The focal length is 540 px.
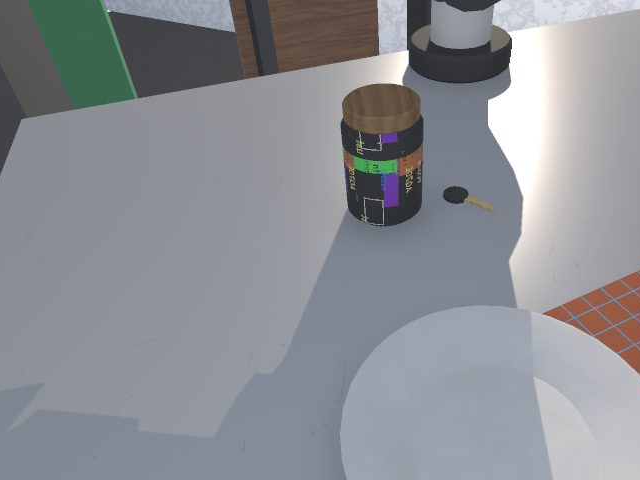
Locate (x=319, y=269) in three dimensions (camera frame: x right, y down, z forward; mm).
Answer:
(0, 24, 445)

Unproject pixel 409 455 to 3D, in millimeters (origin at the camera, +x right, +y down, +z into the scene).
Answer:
(52, 125, 311)

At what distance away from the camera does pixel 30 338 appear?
42.2 cm

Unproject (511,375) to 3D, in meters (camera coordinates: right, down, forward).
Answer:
(0.124, 0.088, 0.344)

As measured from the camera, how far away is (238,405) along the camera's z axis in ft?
1.17

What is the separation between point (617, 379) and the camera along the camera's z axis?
0.32 meters

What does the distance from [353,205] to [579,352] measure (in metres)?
0.22

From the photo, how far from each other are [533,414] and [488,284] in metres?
0.12

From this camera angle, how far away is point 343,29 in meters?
2.03

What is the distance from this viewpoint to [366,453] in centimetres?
30.5

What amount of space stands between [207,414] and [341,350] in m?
0.10

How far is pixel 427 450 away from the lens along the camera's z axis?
0.31m

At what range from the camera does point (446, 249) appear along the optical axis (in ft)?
1.47

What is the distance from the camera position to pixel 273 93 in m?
0.70

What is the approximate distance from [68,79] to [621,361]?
1556mm

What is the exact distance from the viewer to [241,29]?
1948 mm
